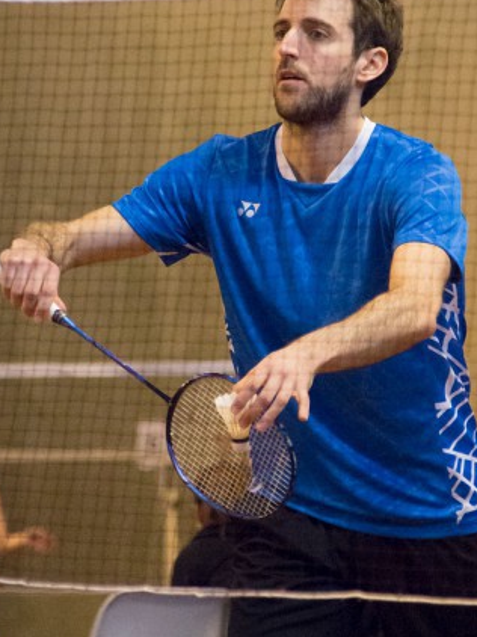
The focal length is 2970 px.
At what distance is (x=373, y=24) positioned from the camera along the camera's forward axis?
672 cm

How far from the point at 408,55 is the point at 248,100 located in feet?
3.74

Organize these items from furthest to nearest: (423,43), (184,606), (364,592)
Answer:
(423,43) > (184,606) > (364,592)

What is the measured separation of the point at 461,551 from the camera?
6.22 m

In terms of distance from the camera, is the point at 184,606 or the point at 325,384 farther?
the point at 184,606

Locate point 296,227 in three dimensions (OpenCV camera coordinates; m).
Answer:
(0.12, -0.19, 6.33)

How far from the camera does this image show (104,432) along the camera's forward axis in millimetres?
15895

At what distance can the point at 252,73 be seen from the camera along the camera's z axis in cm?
1578

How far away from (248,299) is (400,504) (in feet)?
1.92

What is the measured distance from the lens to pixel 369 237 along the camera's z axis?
6.24 meters

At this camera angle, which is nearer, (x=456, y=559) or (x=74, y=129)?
(x=456, y=559)

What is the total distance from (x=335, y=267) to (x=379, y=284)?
0.10m

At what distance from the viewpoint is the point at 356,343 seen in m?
5.63

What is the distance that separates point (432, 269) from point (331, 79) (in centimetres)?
84

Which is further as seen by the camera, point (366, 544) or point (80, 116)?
point (80, 116)

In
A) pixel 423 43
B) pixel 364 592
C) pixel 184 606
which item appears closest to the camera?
pixel 364 592

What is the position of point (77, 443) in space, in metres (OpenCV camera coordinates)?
(-0.87, 0.68, 16.13)

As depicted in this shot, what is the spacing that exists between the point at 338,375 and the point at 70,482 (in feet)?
31.5

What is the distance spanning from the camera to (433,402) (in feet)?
20.3

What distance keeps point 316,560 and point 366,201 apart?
2.55ft

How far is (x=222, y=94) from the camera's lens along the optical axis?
627 inches

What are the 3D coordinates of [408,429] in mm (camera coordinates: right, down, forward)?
(354, 231, 6186)

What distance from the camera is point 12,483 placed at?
15874 mm
